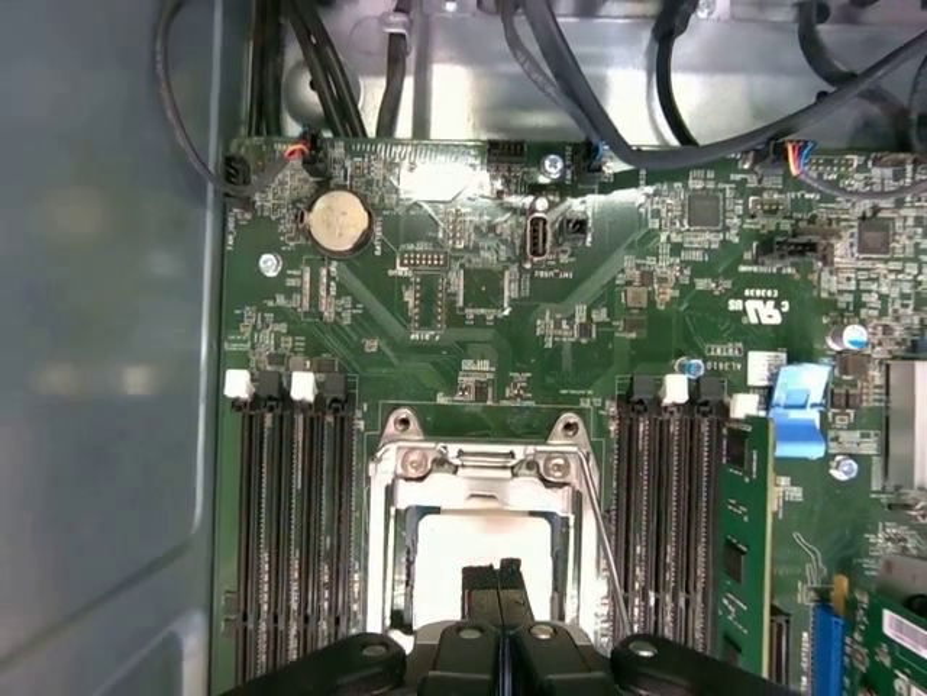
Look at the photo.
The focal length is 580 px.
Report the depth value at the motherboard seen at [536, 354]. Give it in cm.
19.3 centimetres.
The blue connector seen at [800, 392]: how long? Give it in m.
0.030 metres.
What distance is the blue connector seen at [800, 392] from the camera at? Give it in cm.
18.6 centimetres.
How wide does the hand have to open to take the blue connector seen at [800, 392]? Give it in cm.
1.7 centimetres.
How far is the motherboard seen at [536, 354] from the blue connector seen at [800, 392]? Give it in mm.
87 millimetres.
